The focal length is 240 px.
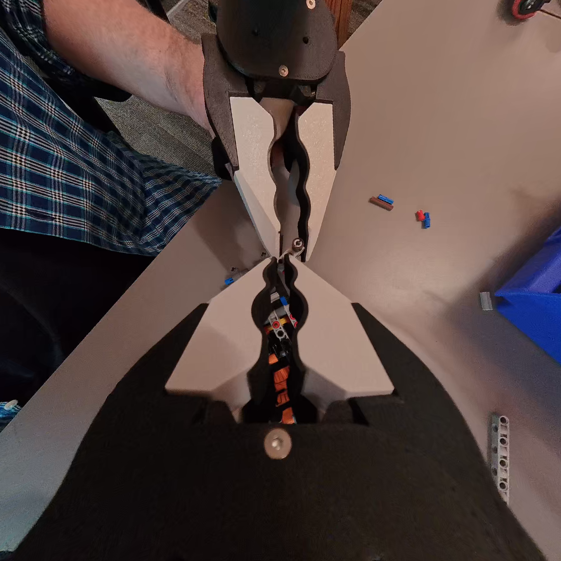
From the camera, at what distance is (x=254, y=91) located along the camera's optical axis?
14.7 cm

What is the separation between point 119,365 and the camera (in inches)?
9.48

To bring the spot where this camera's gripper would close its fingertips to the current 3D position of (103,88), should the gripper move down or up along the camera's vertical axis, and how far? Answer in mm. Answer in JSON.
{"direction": "up", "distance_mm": 218}

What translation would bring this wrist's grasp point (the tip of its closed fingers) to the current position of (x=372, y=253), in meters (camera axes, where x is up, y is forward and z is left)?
(0.012, 0.084, -0.092)

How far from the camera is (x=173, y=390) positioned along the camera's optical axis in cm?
6.4

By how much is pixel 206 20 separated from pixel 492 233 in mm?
1886

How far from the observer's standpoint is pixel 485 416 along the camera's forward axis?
0.658 feet

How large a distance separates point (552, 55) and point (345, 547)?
45.9 centimetres

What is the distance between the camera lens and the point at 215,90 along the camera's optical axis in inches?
5.32

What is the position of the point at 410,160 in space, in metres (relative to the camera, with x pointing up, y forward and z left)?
(0.128, 0.251, -0.138)

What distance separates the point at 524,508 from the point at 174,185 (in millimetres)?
528

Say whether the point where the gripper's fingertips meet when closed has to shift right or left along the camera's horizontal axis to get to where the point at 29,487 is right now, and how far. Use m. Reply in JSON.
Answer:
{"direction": "left", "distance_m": 0.242}

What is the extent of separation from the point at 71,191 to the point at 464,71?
42.4 cm

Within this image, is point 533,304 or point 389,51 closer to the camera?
point 533,304

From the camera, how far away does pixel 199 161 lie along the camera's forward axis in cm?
114.7

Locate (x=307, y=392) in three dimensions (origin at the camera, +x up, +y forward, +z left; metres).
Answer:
(-0.035, 0.073, -0.009)

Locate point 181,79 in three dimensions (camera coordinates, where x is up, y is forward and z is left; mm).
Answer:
(162, 190, 80)

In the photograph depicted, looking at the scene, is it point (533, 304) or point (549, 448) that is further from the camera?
point (549, 448)

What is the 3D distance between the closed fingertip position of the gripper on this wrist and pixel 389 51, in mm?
312

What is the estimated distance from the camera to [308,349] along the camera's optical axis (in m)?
0.07

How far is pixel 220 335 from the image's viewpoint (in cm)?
8.0

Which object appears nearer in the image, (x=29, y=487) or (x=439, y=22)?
(x=29, y=487)

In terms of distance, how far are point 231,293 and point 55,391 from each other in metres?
0.28

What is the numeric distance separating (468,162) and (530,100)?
9.7 cm

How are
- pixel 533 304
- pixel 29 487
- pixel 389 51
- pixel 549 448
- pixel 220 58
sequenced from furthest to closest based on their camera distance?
pixel 389 51
pixel 29 487
pixel 549 448
pixel 533 304
pixel 220 58

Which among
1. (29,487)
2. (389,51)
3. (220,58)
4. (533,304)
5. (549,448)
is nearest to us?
(220,58)

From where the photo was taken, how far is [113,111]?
1.28 meters
